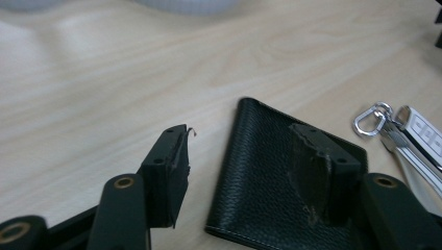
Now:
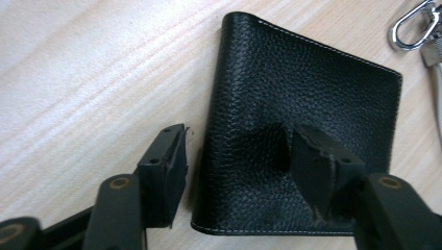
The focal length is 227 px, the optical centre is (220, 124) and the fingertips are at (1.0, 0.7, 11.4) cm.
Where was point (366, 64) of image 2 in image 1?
[341, 140]
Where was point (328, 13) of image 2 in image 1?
[307, 108]
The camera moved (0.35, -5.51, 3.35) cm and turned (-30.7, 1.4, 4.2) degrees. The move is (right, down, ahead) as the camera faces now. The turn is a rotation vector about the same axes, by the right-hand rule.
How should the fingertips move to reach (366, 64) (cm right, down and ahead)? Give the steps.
Match in image 1: (341, 140)
Lens distortion: small
With the camera's turn undone = (341, 140) rotated by (30.7, -1.4, -4.2) degrees = (345, 0)
Disparity in y = 0 - 64 = -64 px
Pixels from centre = 0 - 124 = -124 px
Depth = (focal length * move down - pixels from centre * move ahead) / disparity = (227 * (-5.51) - (-124) * 3.35) / (-64) = (-1250.77 - (-415.4)) / (-64) = -835.37 / (-64) = 13.1 cm
Right of the camera = (x - centre x) * depth / focal length = (366 - 220) * 13.1 / 227 = 8.4 cm
Down from the camera = (y - centre y) * depth / focal length = (64 - 124) * 13.1 / 227 = -3.5 cm
From the fingertips = (right, down, depth) - fingertips = (8.4, -3.5, 13.1) - (1.0, 0.7, 11.4) = (7.4, -4.2, 1.7) cm
Between the fingers? no
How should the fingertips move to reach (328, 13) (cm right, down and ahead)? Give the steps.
Match in image 1: (307, 108)
Lens distortion: small
With the camera's turn undone = (307, 108) rotated by (30.7, -1.4, -4.2) degrees = (312, -41)
Disparity in y = -41 - 13 = -54 px
Pixels from centre = -41 - 124 = -165 px
Depth = (focal length * move down - pixels from centre * move ahead) / disparity = (227 * (-5.51) - (-165) * 3.35) / (-54) = (-1250.77 - (-552.75)) / (-54) = -698.02 / (-54) = 12.9 cm
Right of the camera = (x - centre x) * depth / focal length = (328 - 220) * 12.9 / 227 = 6.1 cm
Down from the camera = (y - centre y) * depth / focal length = (13 - 124) * 12.9 / 227 = -6.3 cm
From the fingertips = (right, down, depth) - fingertips = (6.1, -6.3, 12.9) - (1.0, 0.7, 11.4) = (5.1, -7.0, 1.5) cm
Between the fingers? no
